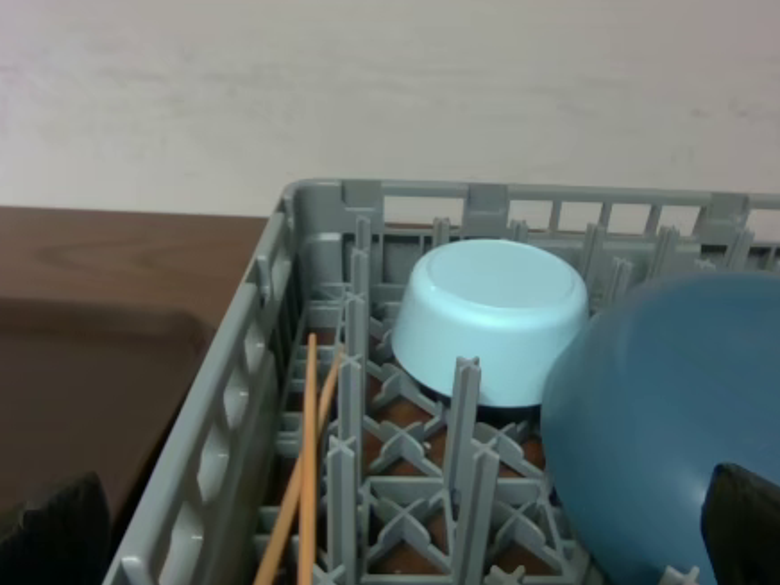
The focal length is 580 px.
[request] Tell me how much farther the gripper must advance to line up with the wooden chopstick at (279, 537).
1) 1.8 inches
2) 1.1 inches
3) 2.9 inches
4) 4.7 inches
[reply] 4
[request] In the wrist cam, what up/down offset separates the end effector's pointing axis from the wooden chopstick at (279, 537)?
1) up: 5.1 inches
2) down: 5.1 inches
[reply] 2
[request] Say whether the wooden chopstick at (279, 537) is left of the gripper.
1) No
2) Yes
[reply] 2
